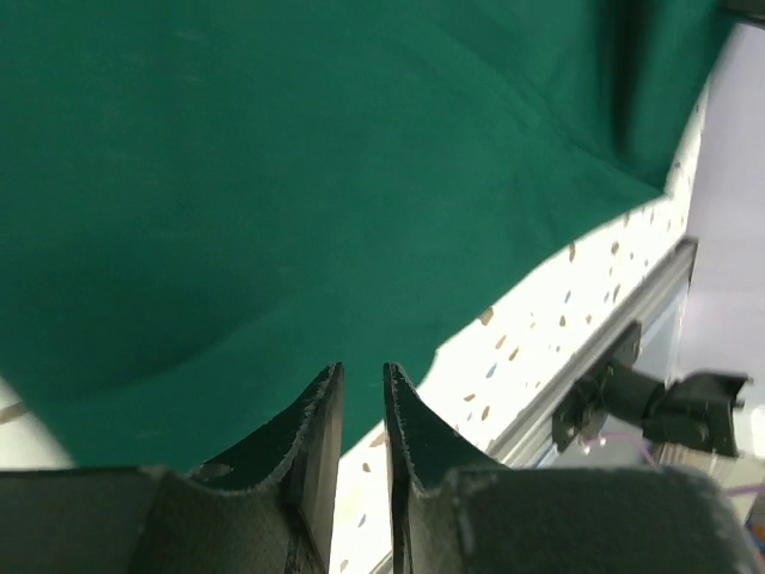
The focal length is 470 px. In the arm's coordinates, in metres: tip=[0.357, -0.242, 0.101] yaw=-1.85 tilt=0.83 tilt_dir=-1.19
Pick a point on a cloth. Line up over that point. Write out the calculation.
Cloth: at (261, 191)
Going straight down, the gripper lands at: (244, 292)
Offset right in the image ≈ 0.012 m
Offset up in the image ≈ 0.044 m
Image right, in the arm's axes = (cos(yaw), sin(yaw)) = (cos(-1.85), sin(-1.85)) = (-0.276, -0.961)
Image up, in the arm's axes = (-sin(yaw), cos(yaw)) = (0.961, -0.276)
Move = offset right · image right + offset up · image up = 0.012 · (-0.276, -0.961) + 0.044 · (0.961, -0.276) = (0.039, -0.024) m
New position = tip + move = (0.357, -0.242) + (0.039, -0.024) = (0.396, -0.266) m
Distance to move = √(0.039² + (-0.024)²) = 0.046 m
Lined up before the move (within 0.02 m)? 0.046 ≥ 0.02, so no
